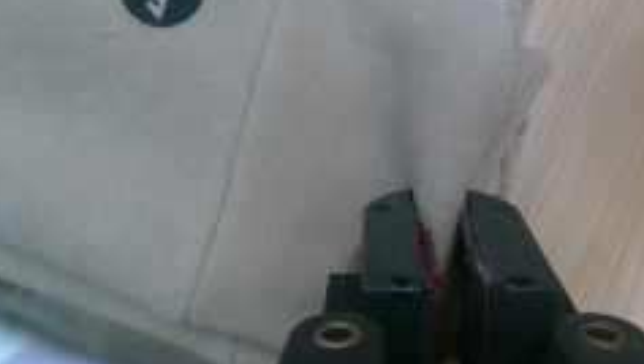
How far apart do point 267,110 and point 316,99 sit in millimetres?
11

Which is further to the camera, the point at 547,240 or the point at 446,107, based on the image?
the point at 547,240

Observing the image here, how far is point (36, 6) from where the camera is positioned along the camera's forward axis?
169 mm

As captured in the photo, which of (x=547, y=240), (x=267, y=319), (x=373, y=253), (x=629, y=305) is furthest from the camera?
(x=547, y=240)

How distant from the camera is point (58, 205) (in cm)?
14.2

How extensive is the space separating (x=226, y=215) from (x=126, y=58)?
57 millimetres

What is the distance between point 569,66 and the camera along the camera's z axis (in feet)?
0.791

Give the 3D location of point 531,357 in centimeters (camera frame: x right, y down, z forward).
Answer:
(2.8, 2.3, 7.4)

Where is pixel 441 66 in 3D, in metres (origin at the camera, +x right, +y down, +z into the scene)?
(0.025, -0.023, 0.120)

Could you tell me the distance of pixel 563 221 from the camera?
21.5 centimetres

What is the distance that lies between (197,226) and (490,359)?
73mm

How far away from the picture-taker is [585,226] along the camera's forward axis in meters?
0.211

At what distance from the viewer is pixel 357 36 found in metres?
0.138

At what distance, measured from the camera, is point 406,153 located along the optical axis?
0.117m

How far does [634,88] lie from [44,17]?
20.6 centimetres

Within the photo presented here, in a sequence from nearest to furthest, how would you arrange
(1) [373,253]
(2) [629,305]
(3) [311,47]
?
1. (1) [373,253]
2. (3) [311,47]
3. (2) [629,305]

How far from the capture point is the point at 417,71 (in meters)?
0.123

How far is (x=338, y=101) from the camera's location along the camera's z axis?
0.131 meters

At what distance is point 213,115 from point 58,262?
1.90 inches

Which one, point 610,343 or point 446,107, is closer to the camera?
point 610,343

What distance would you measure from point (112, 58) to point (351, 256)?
0.284ft

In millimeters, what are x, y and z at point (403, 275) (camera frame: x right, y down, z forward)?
(11, 13, 79)

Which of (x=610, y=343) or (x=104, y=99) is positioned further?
(x=104, y=99)
